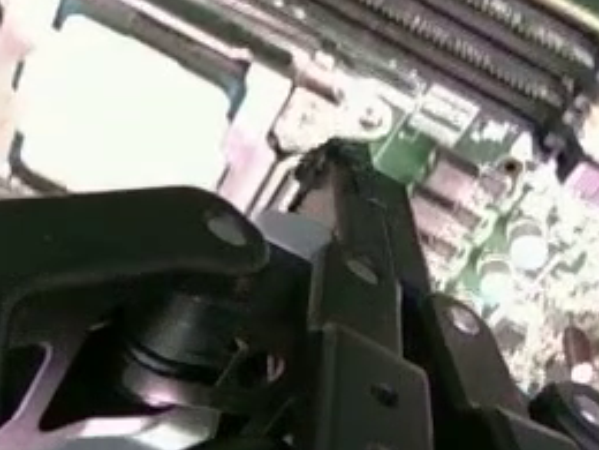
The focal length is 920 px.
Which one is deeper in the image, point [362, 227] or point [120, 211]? point [362, 227]
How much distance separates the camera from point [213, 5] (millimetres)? 189
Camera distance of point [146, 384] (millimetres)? 111
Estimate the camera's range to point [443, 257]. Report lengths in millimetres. 218
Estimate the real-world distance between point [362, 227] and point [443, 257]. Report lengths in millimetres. 84
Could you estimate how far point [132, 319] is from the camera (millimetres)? 110
